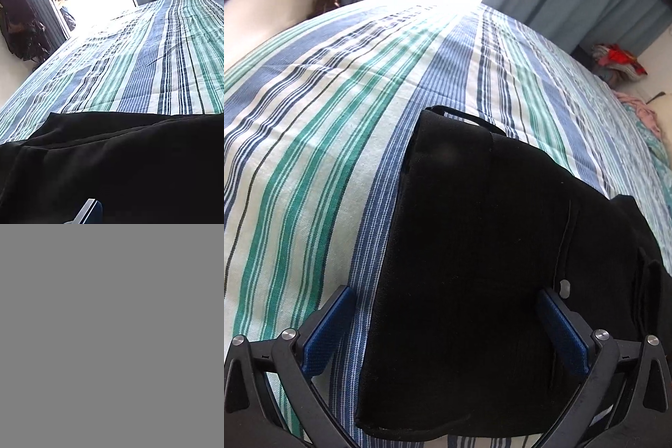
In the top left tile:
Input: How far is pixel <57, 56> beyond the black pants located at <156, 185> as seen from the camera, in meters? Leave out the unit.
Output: 0.910
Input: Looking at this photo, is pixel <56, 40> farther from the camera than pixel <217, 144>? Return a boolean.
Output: True
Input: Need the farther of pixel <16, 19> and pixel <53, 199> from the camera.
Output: pixel <16, 19>
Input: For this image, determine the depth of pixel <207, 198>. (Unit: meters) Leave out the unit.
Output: 0.133
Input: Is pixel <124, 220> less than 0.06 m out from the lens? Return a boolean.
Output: False
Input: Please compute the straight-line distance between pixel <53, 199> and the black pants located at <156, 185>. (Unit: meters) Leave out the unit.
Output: 0.121
